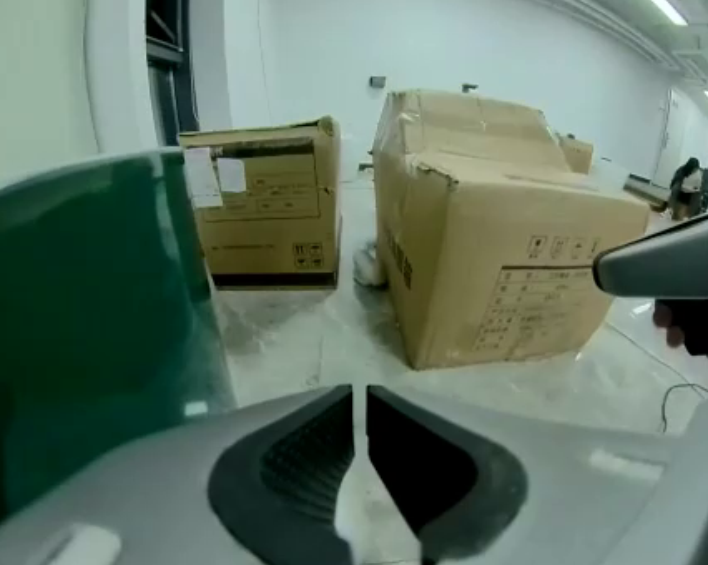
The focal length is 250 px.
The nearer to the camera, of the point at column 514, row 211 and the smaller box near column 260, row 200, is the point at column 514, row 211.
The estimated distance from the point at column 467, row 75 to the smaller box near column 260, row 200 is 283 centimeters.
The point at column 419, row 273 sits 49 centimeters from the camera.
